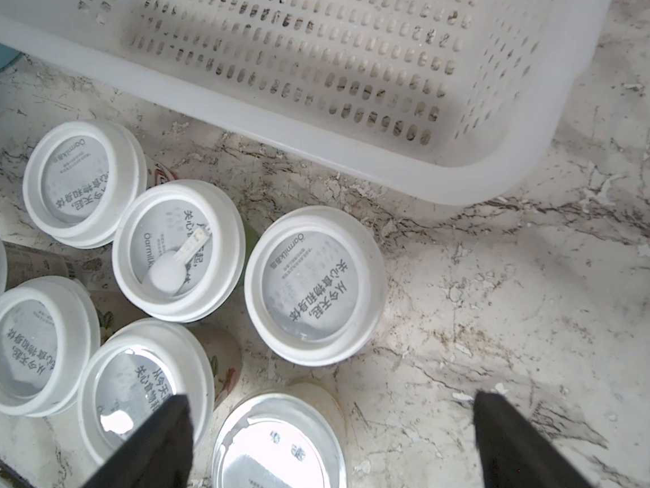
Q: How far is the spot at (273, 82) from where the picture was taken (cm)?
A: 26.8 cm
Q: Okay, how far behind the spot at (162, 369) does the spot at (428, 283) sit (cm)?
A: 5.3 cm
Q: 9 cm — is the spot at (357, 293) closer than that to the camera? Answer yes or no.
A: no
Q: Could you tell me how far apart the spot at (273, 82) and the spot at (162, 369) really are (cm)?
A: 18.8 cm
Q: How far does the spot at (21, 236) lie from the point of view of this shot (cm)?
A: 31.0 cm
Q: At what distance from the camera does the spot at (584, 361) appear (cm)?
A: 22.6 cm
